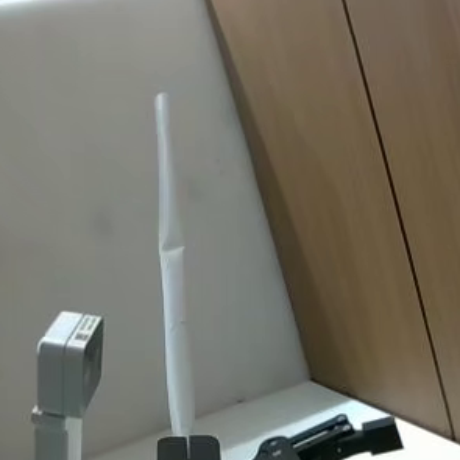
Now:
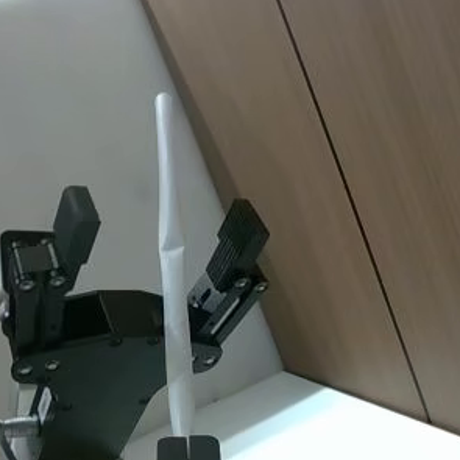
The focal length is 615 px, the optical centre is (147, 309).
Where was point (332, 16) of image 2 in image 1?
[403, 45]
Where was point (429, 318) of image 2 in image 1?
out of view
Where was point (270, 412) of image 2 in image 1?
[295, 417]
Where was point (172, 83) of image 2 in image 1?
[230, 91]
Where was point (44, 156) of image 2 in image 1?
[101, 151]
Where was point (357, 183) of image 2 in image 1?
[408, 204]
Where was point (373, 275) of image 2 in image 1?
[413, 293]
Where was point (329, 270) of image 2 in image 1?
[369, 285]
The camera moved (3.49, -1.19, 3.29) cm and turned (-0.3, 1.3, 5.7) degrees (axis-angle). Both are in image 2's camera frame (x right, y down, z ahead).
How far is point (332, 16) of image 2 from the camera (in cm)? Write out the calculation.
Match in image 1: (403, 45)
Lens distortion: small
Corrected for the turn = (403, 45) rotated by (0.3, -1.3, -5.7) degrees = (360, 20)
Parallax in x = 360 − 332 = 28 px
Pixels from centre = 360 − 147 = 213 px
Depth = (focal length × move right − pixels from centre × move ahead) / parallax = (615 × 3.49 − 213 × 3.29) / 28 = (2146.35 − 700.77) / 28 = 1445.58 / 28 = 51.6 cm
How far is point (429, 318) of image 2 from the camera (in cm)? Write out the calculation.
Match in image 1: out of view, so can't triangulate
Estimated depth ≈ 56.2 cm
